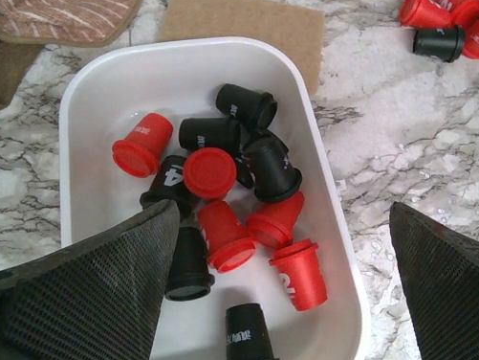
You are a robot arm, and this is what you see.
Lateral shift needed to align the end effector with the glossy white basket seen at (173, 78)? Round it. 8 cm left
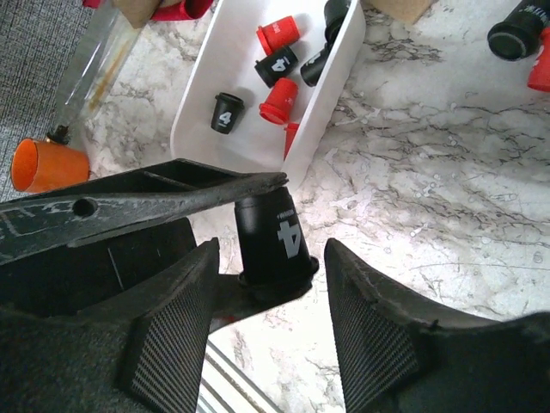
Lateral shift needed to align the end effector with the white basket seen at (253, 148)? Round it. 2 cm left
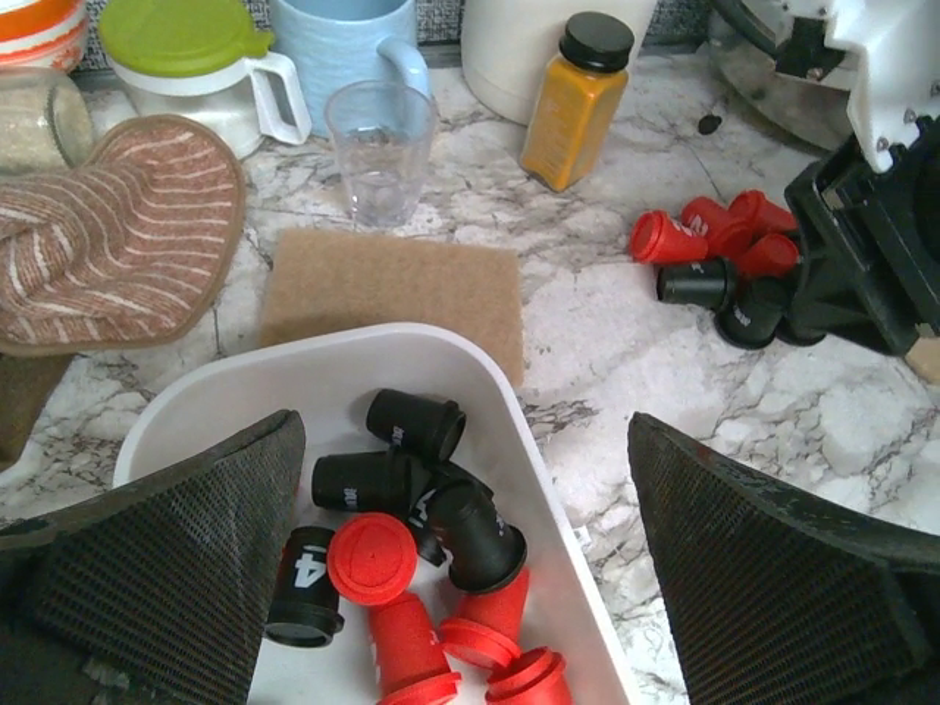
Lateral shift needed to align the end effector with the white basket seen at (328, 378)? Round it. 6 cm left
